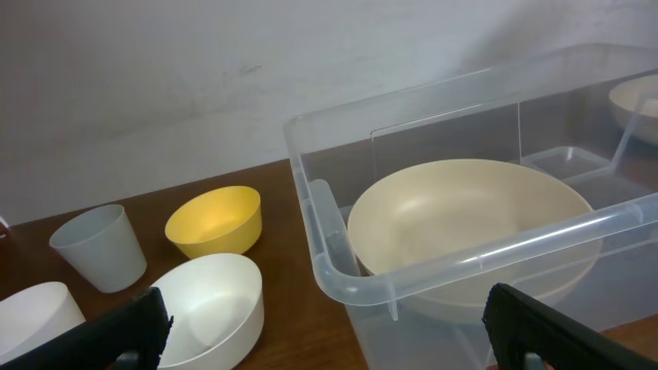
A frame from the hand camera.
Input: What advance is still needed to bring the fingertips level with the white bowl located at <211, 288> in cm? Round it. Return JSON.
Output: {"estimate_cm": 19}
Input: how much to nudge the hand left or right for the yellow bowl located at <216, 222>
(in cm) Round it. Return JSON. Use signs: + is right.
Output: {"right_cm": -15}
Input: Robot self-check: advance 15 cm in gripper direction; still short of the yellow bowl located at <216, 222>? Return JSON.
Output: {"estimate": true}
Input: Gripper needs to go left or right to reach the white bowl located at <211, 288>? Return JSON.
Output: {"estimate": "left"}
